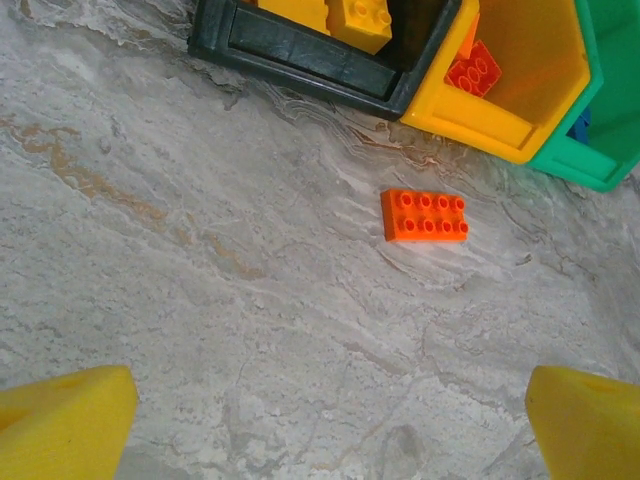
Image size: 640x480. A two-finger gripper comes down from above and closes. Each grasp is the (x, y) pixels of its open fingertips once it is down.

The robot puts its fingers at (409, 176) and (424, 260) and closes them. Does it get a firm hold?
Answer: Yes

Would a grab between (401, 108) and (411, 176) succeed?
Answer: No

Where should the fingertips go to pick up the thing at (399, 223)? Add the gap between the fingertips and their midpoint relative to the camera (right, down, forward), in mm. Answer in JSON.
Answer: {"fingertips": [[417, 178], [429, 258]], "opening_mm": 54, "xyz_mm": [65, -15, 257]}

